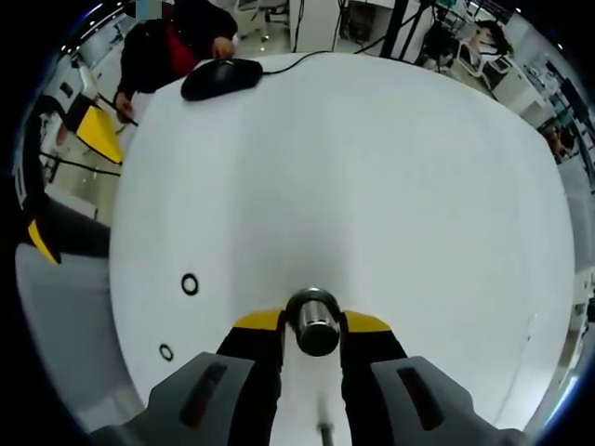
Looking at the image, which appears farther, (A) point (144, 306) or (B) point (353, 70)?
(B) point (353, 70)

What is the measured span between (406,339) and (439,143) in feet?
0.675

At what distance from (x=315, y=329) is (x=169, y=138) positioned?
241 millimetres

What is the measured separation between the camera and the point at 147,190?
161mm

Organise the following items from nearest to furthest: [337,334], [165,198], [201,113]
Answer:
[337,334]
[165,198]
[201,113]

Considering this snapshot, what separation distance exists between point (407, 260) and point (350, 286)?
5.3 centimetres

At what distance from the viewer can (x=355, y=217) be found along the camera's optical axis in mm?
153

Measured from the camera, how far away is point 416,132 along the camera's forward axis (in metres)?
0.173

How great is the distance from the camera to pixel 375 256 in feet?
0.481

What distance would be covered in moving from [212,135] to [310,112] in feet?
0.341

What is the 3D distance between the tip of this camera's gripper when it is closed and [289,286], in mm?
29

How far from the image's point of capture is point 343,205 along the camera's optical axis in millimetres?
155

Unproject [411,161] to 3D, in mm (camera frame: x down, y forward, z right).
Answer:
(-65, 165, 104)

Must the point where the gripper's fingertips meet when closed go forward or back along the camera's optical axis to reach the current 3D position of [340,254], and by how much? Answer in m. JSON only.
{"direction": "forward", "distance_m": 0.022}

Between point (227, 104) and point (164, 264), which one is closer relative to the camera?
point (164, 264)

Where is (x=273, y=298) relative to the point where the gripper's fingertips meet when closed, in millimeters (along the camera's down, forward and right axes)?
(-8, 15, -27)

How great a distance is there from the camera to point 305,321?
8.5 centimetres

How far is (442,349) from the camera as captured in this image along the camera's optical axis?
0.126 meters

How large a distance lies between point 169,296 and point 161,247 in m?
0.046

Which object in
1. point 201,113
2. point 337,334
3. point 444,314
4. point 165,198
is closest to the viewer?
point 337,334

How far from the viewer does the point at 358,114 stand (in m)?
0.176

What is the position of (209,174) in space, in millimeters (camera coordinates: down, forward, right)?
(-49, 162, -87)

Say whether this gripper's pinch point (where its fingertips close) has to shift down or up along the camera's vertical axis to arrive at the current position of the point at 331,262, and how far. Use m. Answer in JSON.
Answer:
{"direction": "up", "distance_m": 0.036}

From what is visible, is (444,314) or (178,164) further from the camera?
(178,164)

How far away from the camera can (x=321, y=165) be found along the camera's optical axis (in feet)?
0.534

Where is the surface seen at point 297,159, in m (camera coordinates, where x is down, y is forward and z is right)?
(-0.059, 0.164, -0.006)

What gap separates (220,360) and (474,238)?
0.230 meters
